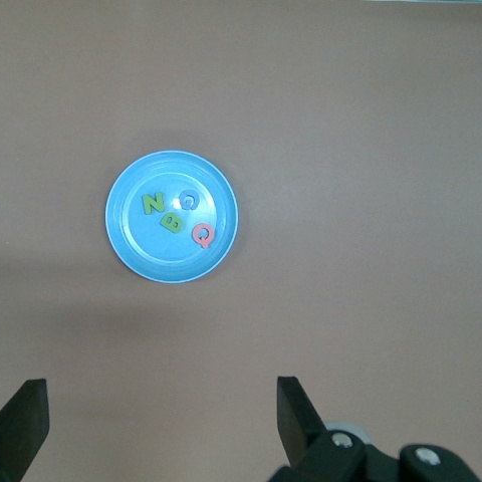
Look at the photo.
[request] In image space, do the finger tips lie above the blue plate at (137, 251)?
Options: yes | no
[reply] no
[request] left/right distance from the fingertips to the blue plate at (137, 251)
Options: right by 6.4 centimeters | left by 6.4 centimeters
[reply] left by 6.4 centimeters
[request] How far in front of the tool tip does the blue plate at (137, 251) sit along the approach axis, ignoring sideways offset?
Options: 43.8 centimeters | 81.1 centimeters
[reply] 43.8 centimeters
